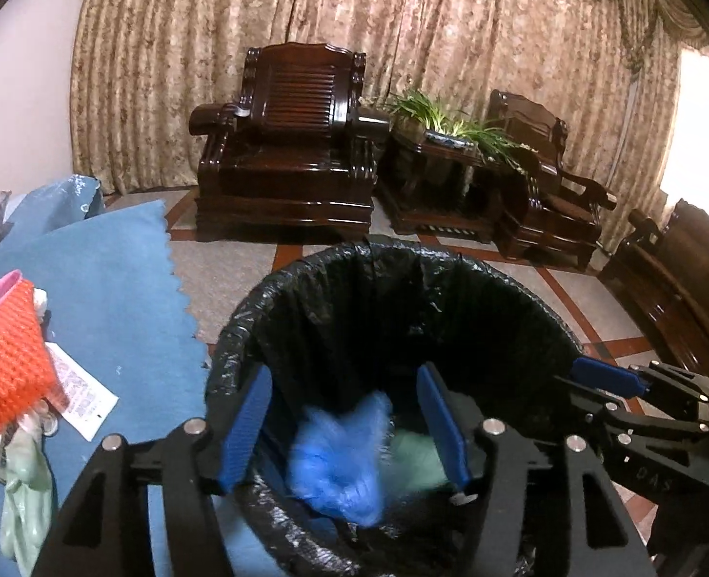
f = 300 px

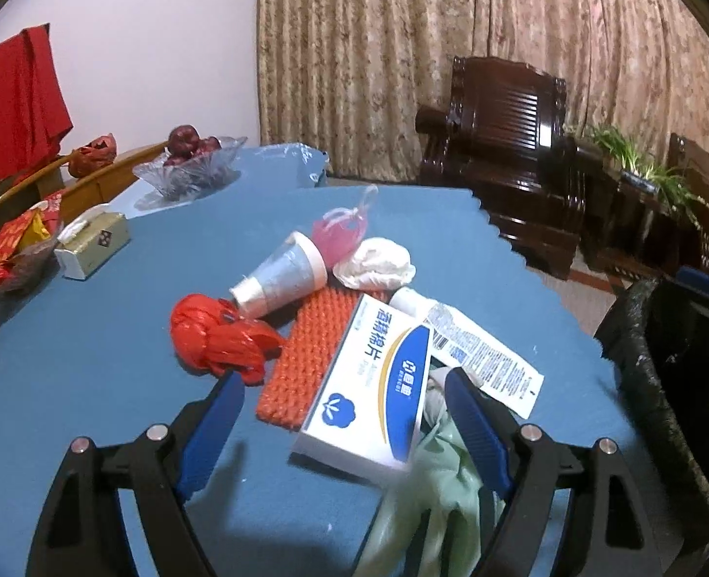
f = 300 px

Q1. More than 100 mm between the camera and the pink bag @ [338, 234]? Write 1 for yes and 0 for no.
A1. 1

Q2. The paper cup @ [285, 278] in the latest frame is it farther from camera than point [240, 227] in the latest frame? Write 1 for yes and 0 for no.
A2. 0

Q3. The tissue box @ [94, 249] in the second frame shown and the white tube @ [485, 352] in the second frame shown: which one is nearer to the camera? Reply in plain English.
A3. The white tube is the nearer one.

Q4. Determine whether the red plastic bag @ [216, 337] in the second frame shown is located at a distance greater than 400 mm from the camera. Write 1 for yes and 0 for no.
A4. 0

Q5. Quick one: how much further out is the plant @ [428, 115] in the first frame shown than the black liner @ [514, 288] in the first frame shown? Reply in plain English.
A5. 1098 mm, approximately.

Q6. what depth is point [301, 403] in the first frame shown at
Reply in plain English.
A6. About 287 mm.

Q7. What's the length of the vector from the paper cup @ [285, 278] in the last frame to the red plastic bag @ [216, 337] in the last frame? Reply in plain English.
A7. Around 64 mm.

